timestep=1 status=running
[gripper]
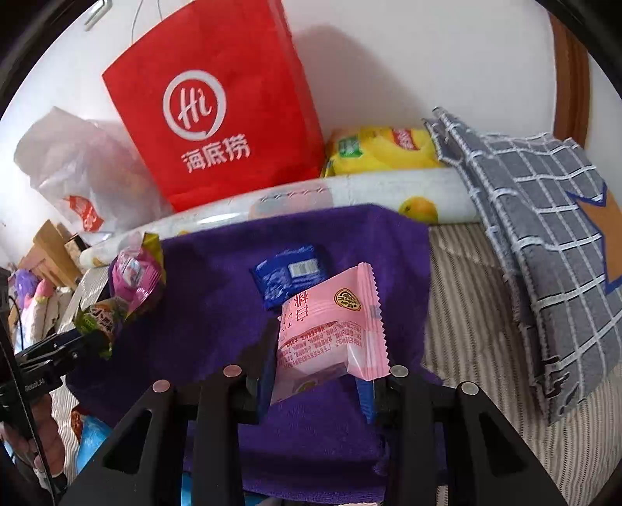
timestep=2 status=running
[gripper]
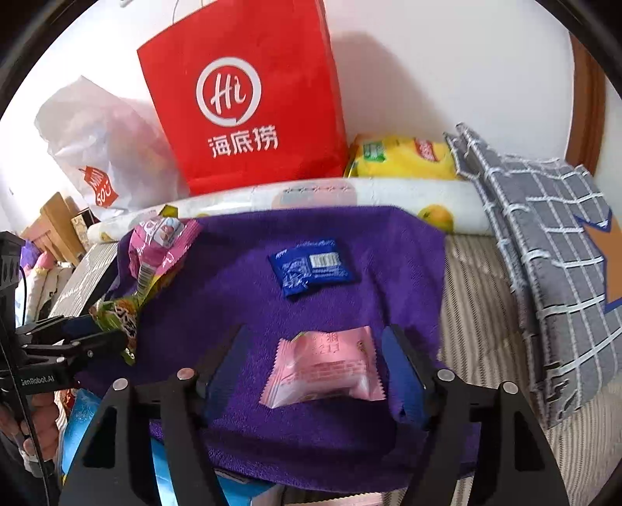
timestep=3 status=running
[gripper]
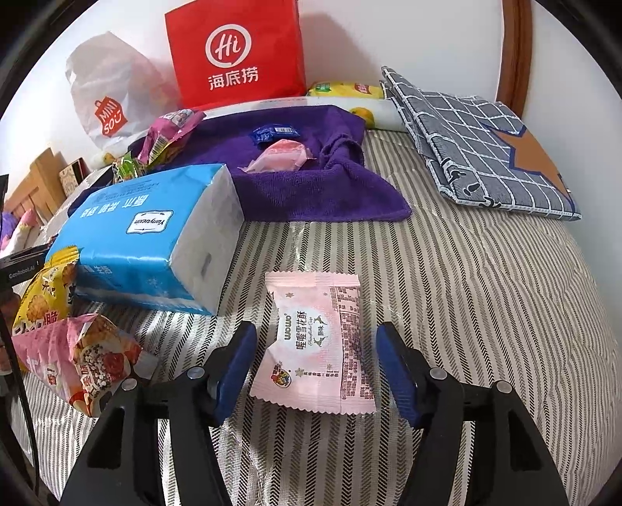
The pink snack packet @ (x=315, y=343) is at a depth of 11.6 centimetres.
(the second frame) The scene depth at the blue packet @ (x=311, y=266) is 19.0 centimetres.
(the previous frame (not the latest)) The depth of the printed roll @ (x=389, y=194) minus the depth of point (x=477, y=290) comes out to 3.7 centimetres.
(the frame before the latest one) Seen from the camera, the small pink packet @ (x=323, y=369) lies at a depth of 12.1 centimetres.
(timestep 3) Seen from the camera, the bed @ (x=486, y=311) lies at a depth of 12.5 centimetres.
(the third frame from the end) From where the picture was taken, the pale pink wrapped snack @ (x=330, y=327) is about 8.7 centimetres away.
